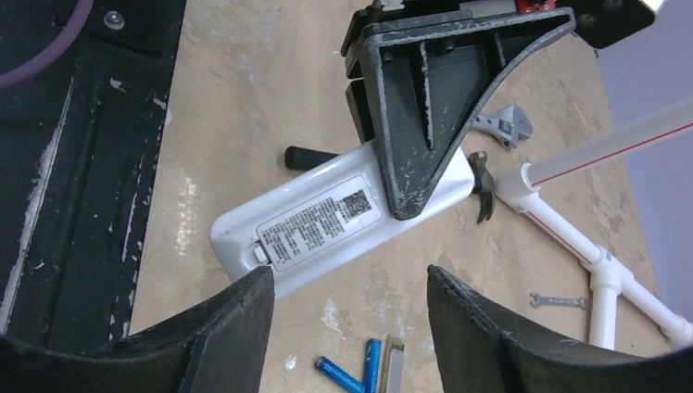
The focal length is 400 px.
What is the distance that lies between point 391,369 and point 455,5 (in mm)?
263

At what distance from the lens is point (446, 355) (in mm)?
112

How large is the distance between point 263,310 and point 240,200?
0.198m

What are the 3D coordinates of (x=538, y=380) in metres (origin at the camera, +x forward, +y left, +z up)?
(0.057, -0.028, -0.027)

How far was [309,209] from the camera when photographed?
18.6 centimetres

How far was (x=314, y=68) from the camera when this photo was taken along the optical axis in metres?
0.391

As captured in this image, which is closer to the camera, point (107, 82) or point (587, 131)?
point (107, 82)

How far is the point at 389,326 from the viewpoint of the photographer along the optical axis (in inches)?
13.40

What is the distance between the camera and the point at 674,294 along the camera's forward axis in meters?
0.598

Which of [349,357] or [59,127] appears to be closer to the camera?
[59,127]

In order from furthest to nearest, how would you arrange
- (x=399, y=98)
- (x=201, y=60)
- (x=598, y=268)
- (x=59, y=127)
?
(x=598, y=268)
(x=201, y=60)
(x=59, y=127)
(x=399, y=98)

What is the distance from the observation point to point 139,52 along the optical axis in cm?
30.9

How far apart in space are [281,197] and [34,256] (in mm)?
166

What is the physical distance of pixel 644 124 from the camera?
0.331 meters

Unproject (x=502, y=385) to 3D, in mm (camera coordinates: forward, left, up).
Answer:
(70, -28, -33)

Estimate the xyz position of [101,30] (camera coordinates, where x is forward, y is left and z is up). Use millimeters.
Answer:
(295, 178, 120)

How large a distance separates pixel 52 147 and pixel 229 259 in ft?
0.550

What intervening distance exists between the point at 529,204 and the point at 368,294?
0.231m

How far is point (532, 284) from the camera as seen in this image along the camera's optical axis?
0.449m

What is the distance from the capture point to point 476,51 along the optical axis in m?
0.191

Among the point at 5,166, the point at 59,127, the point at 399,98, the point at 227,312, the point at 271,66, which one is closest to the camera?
the point at 227,312

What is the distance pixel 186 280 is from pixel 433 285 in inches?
7.85

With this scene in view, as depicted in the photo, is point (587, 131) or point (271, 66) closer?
point (271, 66)
